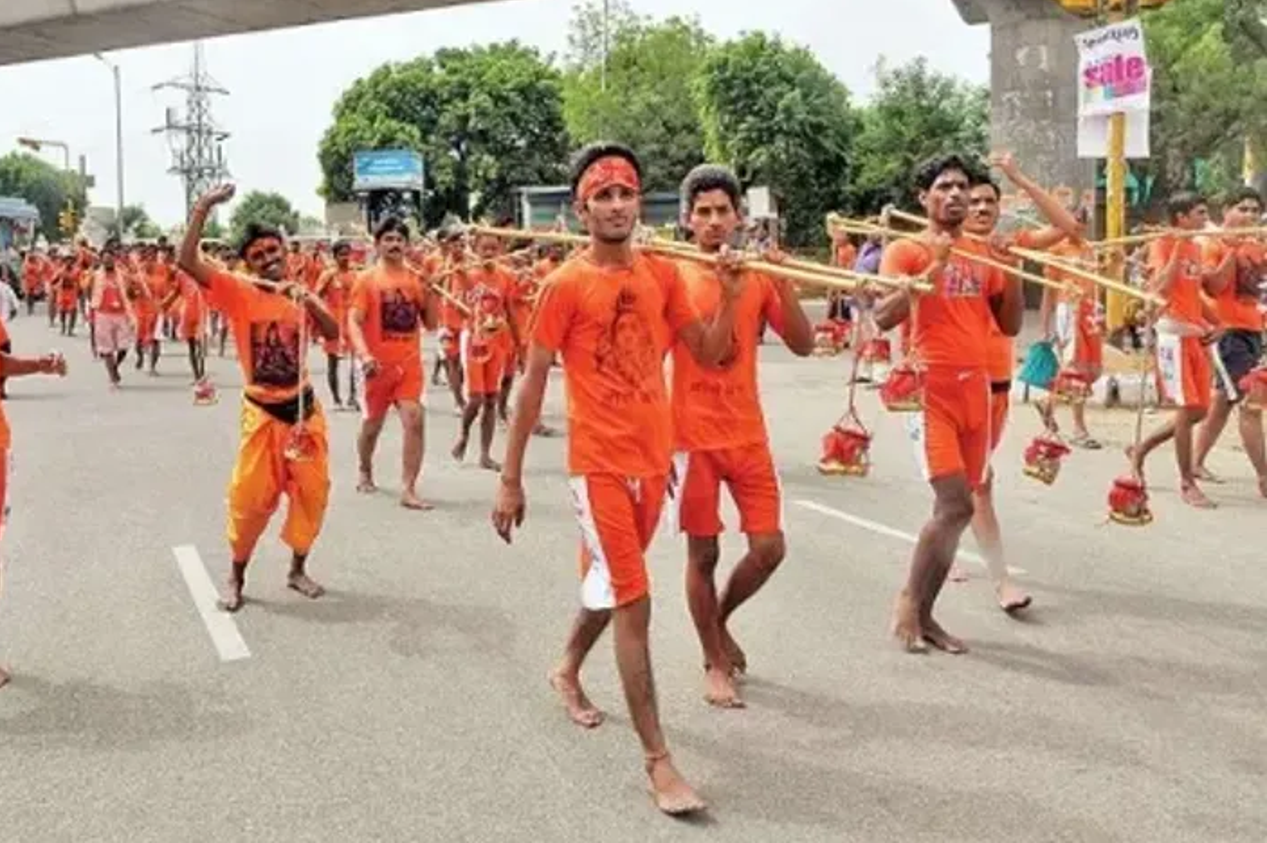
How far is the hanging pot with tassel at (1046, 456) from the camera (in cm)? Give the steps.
Endpoints: (1055, 435), (1033, 479)
Actual span ≈ 20.2 cm
Span in pixels = sqrt((1055 - 1033)^2 + (479 - 435)^2) = 49 px
Focal length ≈ 1440 px
Depth = focal length * actual span / span in pixels = 1440 * 20.2 / 49 = 593.6 cm
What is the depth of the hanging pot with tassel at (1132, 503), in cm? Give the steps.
Endpoints: (1129, 474), (1129, 525)
Actual span ≈ 20.3 cm
Span in pixels = 525 - 474 = 51 px
Depth = focal length * actual span / span in pixels = 1440 * 20.3 / 51 = 573.2 cm
